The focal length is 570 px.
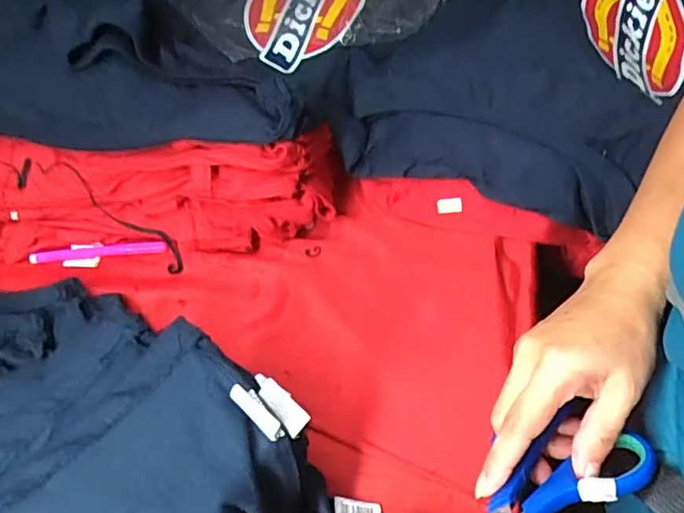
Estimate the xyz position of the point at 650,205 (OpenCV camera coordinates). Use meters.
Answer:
(0.195, -0.032, 0.348)

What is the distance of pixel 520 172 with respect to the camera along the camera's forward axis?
0.48 meters

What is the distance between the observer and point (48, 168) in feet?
1.81

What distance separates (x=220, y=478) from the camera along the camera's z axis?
31.1cm

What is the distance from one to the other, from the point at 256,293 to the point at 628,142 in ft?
1.13

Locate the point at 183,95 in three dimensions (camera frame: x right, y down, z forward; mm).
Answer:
(-139, -142, 515)

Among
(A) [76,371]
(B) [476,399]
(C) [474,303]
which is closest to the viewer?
(A) [76,371]

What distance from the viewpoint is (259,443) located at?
323 mm

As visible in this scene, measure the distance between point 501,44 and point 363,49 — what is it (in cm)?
13.4

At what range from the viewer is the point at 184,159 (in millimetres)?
483

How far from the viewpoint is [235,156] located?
0.47m

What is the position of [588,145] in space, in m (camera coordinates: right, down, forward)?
(0.208, -0.094, 0.469)

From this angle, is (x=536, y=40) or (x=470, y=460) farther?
(x=536, y=40)

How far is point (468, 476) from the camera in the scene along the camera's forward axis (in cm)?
39.2

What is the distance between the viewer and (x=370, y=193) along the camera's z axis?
54.4cm

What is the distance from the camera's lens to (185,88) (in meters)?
0.52

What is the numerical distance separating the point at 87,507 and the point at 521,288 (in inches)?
13.26

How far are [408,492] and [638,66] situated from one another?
18.56 inches

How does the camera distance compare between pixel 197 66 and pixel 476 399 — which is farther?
pixel 197 66

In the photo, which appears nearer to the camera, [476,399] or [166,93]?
[476,399]

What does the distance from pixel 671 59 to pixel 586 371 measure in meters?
0.45

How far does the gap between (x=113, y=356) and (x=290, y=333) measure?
0.14 m

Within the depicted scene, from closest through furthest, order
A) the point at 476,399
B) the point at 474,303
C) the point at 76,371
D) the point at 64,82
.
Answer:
the point at 76,371 → the point at 476,399 → the point at 474,303 → the point at 64,82
